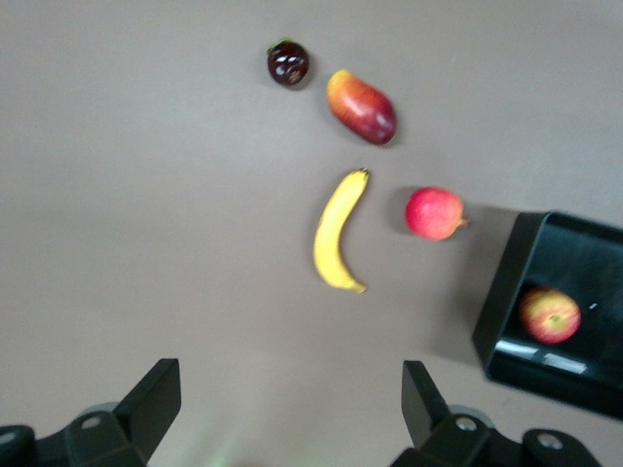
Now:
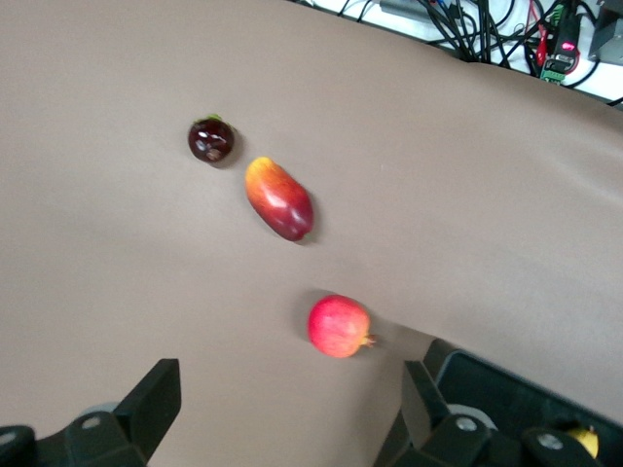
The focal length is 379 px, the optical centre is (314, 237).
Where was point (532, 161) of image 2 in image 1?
[609, 20]
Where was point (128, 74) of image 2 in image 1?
[191, 13]
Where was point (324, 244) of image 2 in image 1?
[408, 142]
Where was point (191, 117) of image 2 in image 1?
[261, 44]
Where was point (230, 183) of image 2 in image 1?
[310, 102]
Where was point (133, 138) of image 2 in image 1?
[210, 76]
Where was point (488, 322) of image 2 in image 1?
[569, 189]
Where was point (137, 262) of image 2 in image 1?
[238, 191]
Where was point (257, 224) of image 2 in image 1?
[341, 136]
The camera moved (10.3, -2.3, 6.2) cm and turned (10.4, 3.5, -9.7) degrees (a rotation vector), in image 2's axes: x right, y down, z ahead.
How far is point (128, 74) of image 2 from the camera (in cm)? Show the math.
In image 1: (191, 13)
Lens distortion: small
With the camera's turn undone = (191, 13) rotated by (-10.4, -3.5, 9.7) degrees = (209, 77)
Disparity in x = 209 - 128 = 81 px
Pixels from centre = 209 - 314 = -105 px
Depth = (focal length * move right - pixels from centre * move ahead) / disparity = (379 * 10.3 - (-105) * 6.2) / 81 = (3903.7 - (-651)) / 81 = 4554.7 / 81 = 56.2 cm
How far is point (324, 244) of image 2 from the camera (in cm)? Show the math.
In image 1: (408, 142)
Lens distortion: small
With the camera's turn undone = (408, 142) rotated by (-10.4, -3.5, 9.7) degrees = (390, 228)
Disparity in x = 390 - 324 = 66 px
Pixels from centre = 390 - 314 = 76 px
Depth = (focal length * move right - pixels from centre * move ahead) / disparity = (379 * 10.3 - 76 * 6.2) / 66 = (3903.7 - 471.2) / 66 = 3432.5 / 66 = 52.0 cm
